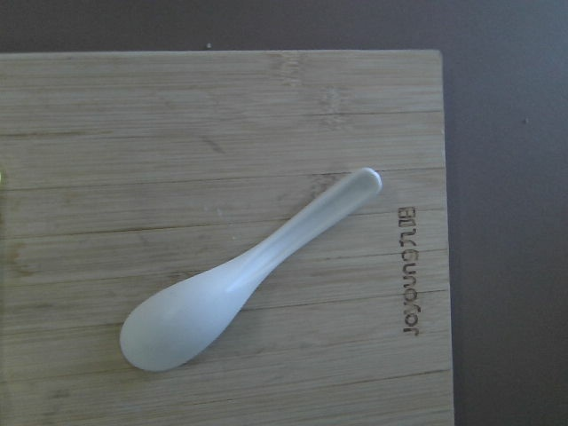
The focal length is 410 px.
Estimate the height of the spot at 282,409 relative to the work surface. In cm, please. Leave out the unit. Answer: 1.7
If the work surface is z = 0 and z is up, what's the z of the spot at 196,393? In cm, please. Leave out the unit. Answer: 1.6
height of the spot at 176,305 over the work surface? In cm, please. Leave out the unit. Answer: 2.9
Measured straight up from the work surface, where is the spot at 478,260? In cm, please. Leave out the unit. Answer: 0.0
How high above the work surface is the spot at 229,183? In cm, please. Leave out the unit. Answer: 1.7
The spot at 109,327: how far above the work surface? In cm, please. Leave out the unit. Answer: 1.6
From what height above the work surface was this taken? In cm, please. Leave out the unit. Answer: 22.4
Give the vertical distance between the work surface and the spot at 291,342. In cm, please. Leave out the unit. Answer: 1.7
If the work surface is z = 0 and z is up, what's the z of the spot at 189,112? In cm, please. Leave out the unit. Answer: 1.7
